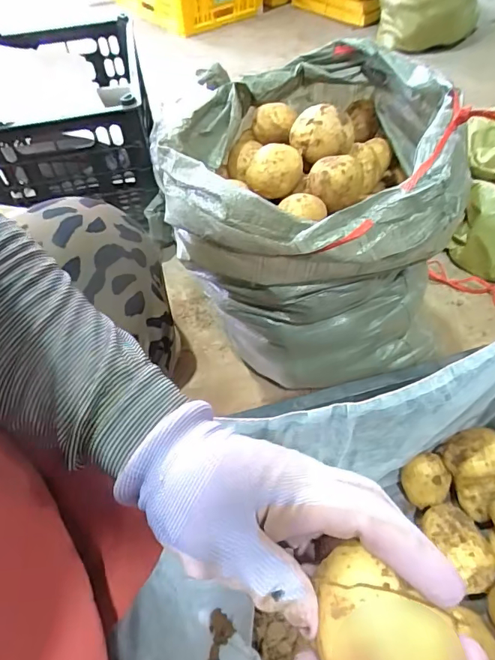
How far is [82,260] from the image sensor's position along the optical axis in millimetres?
338

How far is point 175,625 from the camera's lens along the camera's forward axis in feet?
1.35

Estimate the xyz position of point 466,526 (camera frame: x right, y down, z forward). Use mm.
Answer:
(267, 240, 559)

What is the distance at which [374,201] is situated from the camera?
0.37 m

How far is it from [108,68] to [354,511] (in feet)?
4.28

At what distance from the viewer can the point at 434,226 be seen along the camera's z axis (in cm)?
40.5

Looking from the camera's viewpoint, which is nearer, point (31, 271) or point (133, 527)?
point (31, 271)

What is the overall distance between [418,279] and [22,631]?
1.773ft

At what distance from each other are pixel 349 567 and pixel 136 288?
0.820ft

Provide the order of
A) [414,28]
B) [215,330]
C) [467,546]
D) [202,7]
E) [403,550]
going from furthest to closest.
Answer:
[202,7] > [414,28] > [215,330] > [467,546] > [403,550]

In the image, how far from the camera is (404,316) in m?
0.60

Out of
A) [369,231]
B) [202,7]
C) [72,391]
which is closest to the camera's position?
[72,391]

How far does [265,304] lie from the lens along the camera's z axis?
51.5 centimetres

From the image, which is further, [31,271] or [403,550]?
[31,271]

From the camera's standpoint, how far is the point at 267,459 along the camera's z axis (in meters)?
0.23

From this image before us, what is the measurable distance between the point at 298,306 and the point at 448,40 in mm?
1650

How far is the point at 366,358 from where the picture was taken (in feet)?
2.04

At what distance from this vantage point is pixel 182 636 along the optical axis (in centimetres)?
41.7

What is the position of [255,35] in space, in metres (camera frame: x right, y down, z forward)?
(0.031, -1.163, 1.804)

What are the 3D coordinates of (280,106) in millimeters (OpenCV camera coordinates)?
(38, -254, 519)

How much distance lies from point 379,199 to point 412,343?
345mm

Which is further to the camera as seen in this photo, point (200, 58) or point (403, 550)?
point (200, 58)

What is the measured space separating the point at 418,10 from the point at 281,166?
4.538 feet
